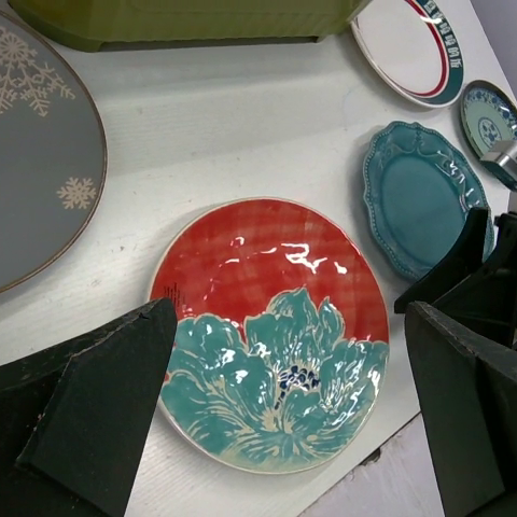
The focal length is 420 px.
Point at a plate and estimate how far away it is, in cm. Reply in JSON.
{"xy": [276, 368], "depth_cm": 34.1}
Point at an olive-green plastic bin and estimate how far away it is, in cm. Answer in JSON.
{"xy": [80, 24], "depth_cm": 29.5}
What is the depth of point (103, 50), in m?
0.338
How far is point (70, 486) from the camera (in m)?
0.085
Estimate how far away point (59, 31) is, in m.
0.306
